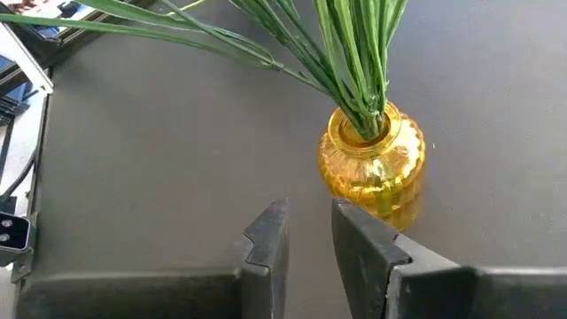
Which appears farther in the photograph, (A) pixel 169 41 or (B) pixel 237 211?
(A) pixel 169 41

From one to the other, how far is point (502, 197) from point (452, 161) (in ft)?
0.132

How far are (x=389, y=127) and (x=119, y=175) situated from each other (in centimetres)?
31.7

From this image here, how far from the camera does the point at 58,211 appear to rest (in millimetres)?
338

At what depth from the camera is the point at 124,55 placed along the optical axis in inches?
19.34

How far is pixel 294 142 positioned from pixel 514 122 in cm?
17.9

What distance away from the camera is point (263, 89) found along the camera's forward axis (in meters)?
0.331

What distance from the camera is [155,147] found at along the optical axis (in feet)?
1.116

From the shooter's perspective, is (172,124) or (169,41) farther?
(169,41)

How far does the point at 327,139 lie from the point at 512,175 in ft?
0.469

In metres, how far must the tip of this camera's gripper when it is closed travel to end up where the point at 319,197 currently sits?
0.132

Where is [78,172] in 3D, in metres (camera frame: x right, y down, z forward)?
(-0.269, 0.016, 0.364)

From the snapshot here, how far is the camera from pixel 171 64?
0.426 m

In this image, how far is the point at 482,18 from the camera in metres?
0.281

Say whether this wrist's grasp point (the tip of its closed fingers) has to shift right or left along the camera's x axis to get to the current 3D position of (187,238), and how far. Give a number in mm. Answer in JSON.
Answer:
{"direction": "left", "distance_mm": 103}

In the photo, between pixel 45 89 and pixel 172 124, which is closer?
pixel 172 124

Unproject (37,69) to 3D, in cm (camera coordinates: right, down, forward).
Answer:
(-45.1, -16.3, 51.0)

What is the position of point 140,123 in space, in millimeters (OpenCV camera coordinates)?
(-194, -48, 374)

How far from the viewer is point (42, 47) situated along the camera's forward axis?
0.548 metres

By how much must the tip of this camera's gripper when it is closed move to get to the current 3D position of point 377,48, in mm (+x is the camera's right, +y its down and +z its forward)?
(25, -63, 5)

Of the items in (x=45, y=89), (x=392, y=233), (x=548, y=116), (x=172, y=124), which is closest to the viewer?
(x=392, y=233)

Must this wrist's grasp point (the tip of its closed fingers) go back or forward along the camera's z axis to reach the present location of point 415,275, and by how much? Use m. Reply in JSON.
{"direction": "back", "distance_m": 0.056}

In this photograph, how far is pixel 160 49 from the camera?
1.507 feet

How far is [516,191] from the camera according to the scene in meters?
0.195

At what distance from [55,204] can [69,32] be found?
429mm

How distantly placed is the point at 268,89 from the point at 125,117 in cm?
21.4

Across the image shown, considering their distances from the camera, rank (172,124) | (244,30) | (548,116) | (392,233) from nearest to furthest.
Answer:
(392,233)
(548,116)
(172,124)
(244,30)
